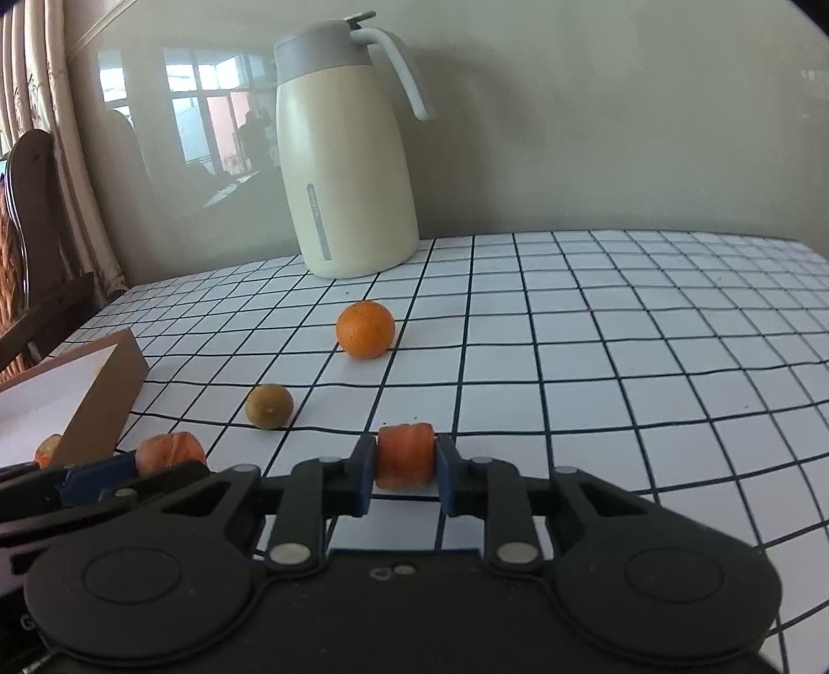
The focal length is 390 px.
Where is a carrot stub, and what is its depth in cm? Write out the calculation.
Location: (407, 445)
Edges: (405, 424), (405, 488)
Span in pixels = 488 - 424 = 64 px
Actual span ~ 2.3 cm
Depth = focal length * actual span / span in pixels = 390 * 2.3 / 64 = 14.0 cm
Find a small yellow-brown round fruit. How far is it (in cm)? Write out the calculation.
Location: (269, 406)
Edges: (269, 383), (269, 429)
Span in pixels = 429 - 383 = 46 px
Actual span ~ 2.6 cm
Depth = focal length * actual span / span in pixels = 390 * 2.6 / 46 = 22.0 cm
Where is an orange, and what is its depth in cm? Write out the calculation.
Location: (367, 324)
Edges: (341, 345), (391, 314)
Span in pixels = sqrt((391 - 341)**2 + (345 - 314)**2) = 59 px
Actual span ~ 3.8 cm
Depth = focal length * actual span / span in pixels = 390 * 3.8 / 59 = 25.1 cm
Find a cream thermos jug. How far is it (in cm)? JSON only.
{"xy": [338, 134], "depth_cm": 31.2}
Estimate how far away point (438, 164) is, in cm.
43.2
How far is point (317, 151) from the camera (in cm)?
32.0
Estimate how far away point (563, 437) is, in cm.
17.3
